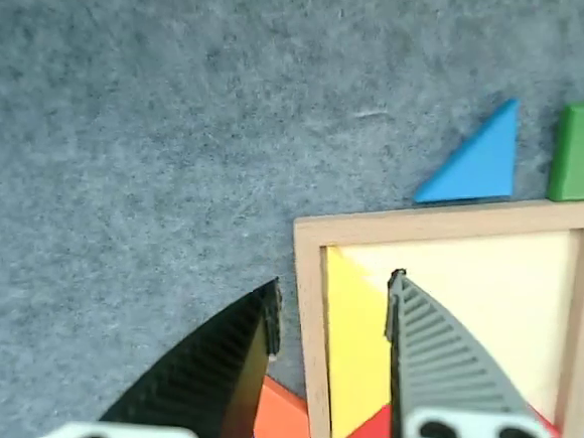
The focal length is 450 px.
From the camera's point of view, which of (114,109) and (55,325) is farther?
(55,325)

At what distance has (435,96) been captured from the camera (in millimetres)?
164

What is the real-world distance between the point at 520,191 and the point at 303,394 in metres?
0.126

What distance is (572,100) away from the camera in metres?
0.162

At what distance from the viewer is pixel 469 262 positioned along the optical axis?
0.179 m

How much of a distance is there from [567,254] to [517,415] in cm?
12.4

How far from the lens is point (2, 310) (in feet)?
0.644

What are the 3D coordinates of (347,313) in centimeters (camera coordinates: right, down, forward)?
(2.3, 3.8, 18.2)

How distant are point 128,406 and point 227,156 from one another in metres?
0.107

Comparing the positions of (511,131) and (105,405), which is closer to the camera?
(511,131)

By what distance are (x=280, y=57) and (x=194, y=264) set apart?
0.087 meters

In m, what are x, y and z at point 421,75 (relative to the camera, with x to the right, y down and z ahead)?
(0.046, -0.051, 0.162)

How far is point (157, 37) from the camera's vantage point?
161 millimetres

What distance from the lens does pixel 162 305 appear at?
0.634 feet

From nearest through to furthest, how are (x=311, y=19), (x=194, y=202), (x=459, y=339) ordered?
(x=459, y=339) → (x=311, y=19) → (x=194, y=202)

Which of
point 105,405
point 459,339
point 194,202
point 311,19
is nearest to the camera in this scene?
point 459,339

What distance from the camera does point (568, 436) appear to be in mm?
196

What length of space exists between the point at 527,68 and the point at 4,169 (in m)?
0.196

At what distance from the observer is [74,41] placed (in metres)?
0.162

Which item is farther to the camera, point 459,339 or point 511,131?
point 511,131

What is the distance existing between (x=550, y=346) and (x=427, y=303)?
0.381 feet

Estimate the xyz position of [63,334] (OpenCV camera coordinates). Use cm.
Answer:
(-9.9, 5.0, 19.9)

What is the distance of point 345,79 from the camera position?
0.163m
